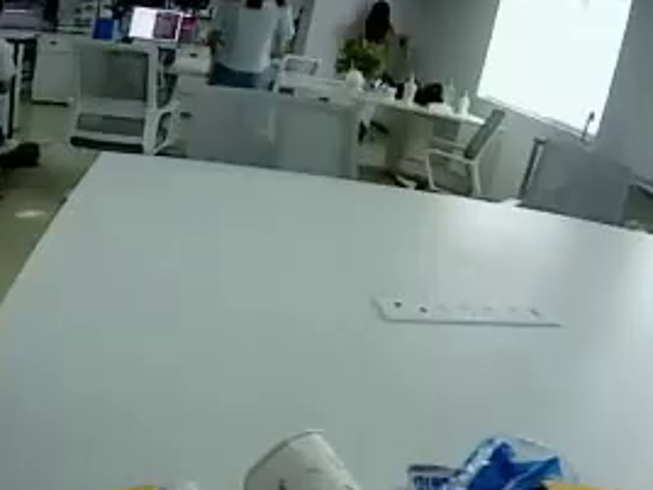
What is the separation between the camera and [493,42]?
14.436 feet

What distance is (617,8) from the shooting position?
299.2 cm

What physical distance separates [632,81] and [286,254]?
10.098 ft

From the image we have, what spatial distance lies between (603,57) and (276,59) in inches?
90.66

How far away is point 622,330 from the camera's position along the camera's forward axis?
733mm

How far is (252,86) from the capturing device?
2798 millimetres

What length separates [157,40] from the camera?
10.183ft

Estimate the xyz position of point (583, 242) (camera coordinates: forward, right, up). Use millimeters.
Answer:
(1171, 641, 11)

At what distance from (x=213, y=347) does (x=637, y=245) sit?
1300mm

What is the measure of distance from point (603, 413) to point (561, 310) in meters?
0.27

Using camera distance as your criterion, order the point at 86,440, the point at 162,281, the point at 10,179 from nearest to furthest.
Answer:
the point at 86,440
the point at 162,281
the point at 10,179

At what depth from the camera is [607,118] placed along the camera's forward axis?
299.4cm

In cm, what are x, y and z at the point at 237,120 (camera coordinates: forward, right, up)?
(120.1, -21.5, 29.9)

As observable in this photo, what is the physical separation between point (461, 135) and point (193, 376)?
3.55 m

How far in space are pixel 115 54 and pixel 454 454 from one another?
2.62 meters

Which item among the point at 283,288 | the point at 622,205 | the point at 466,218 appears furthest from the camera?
the point at 622,205

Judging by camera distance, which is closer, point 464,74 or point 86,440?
point 86,440

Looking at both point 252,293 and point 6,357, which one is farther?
point 252,293

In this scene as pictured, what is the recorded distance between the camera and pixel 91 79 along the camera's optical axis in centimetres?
241.1

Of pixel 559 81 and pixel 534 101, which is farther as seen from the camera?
pixel 534 101

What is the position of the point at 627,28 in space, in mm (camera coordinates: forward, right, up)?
(2819, 2007, 1499)

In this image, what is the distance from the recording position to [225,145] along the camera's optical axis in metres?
1.20

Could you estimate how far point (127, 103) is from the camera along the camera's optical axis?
241.4cm
